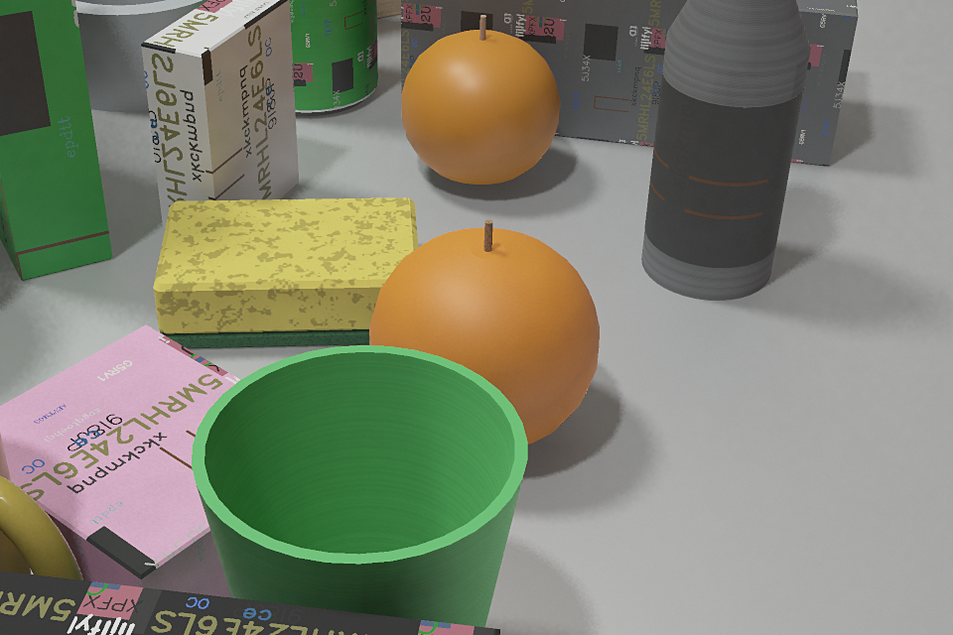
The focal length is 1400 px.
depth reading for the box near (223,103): 52.6 centimetres
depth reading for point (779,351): 50.9 centimetres
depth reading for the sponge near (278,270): 49.5 centimetres
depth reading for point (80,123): 51.1 centimetres
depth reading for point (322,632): 29.8 centimetres
